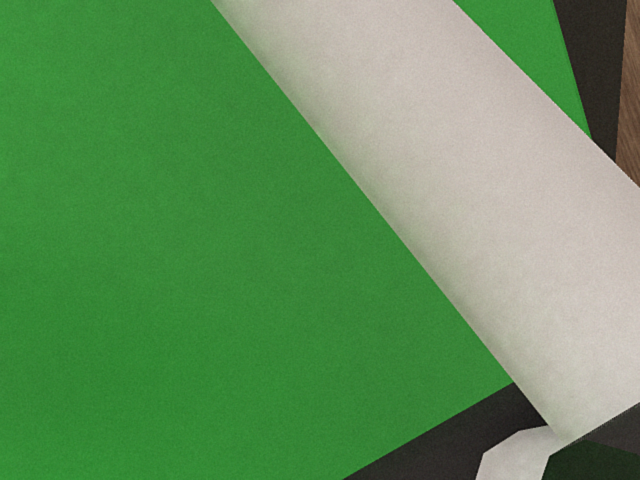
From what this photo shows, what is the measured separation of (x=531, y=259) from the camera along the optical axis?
21.77 inches

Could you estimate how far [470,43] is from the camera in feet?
2.076

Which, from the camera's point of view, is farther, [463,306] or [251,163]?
[251,163]

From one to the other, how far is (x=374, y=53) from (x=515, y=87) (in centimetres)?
4.8

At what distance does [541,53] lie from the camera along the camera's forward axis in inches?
42.02

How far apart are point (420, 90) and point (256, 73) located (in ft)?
1.476

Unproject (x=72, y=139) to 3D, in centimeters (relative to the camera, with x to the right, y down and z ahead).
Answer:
(-11.6, -4.7, 102.2)

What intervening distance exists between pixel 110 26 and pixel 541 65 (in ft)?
0.715

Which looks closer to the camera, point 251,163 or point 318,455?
point 318,455

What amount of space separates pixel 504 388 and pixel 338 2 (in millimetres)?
131

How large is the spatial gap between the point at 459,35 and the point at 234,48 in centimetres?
45.1

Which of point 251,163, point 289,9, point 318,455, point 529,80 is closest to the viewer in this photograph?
point 529,80

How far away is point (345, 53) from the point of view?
0.646 m

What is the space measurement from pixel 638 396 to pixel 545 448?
5.5 cm

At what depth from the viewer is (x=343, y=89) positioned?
641mm

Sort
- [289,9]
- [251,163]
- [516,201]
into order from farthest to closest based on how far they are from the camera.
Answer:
1. [251,163]
2. [289,9]
3. [516,201]

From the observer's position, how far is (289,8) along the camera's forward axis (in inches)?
26.67

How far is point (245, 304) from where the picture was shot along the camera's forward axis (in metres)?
0.925

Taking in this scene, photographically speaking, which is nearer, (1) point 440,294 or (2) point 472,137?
(2) point 472,137

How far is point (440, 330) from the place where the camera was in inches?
35.75

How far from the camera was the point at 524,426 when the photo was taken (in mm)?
598

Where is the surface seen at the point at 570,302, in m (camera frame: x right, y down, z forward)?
(0.062, 0.015, 0.537)

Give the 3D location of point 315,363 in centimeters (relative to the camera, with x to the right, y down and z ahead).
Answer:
(-0.2, 5.1, 89.4)
